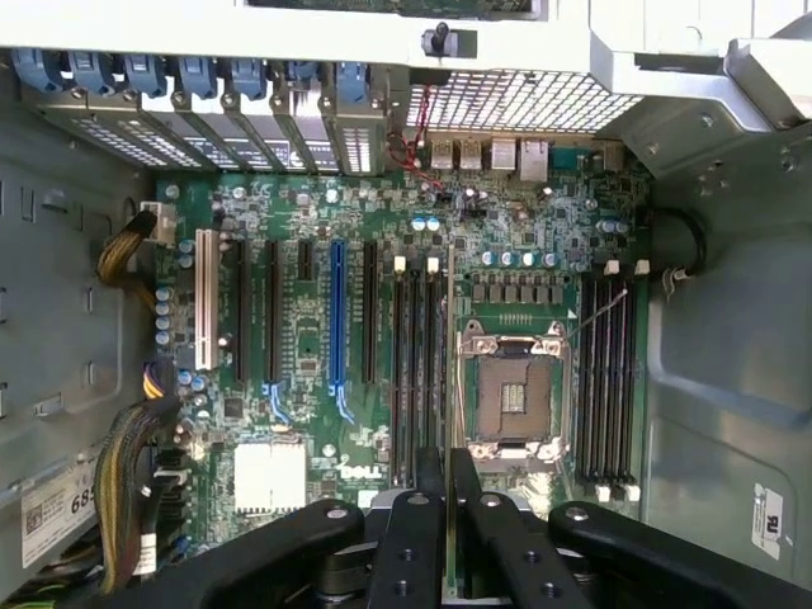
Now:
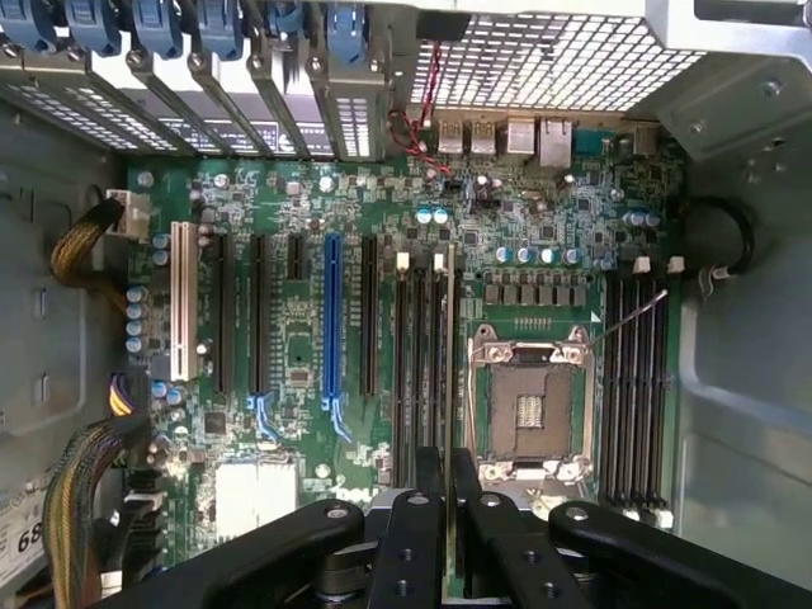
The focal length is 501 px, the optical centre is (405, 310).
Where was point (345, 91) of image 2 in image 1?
[350, 124]
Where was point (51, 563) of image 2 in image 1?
[100, 521]
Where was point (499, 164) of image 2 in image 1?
[485, 177]
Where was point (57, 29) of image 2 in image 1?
[115, 76]
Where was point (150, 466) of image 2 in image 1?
[176, 445]
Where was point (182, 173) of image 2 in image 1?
[204, 185]
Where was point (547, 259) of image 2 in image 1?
[528, 262]
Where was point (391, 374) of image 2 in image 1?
[389, 365]
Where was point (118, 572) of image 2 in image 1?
[153, 535]
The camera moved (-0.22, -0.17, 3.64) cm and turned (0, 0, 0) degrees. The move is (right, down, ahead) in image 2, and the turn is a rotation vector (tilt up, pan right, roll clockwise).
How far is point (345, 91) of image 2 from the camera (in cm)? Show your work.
In image 1: (350, 124)
Lens distortion: small
With the camera's turn undone = (350, 124) rotated by (0, 0, 0) degrees = (350, 124)
Parallax in y = 124 - 91 = 33 px
Pixels from centre = 124 - 310 = -186 px
Depth = (focal length * move down - pixels from centre * move ahead) / parallax = (501 * (-0.17) - (-186) * 3.64) / 33 = (-85.17 - (-677.04)) / 33 = 591.87 / 33 = 17.9 cm
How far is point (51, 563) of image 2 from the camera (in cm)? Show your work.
In image 1: (100, 521)
Lens distortion: small
With the camera's turn undone = (100, 521) rotated by (0, 0, 0) degrees = (100, 521)
Parallax in x = 100 - 51 = 49 px
Pixels from centre = 100 - 405 = -305 px
Depth = (focal length * move right - pixels from centre * move ahead) / parallax = (501 * (-0.22) - (-305) * 3.64) / 49 = (-110.22 - (-1110.2)) / 49 = 999.98 / 49 = 20.4 cm
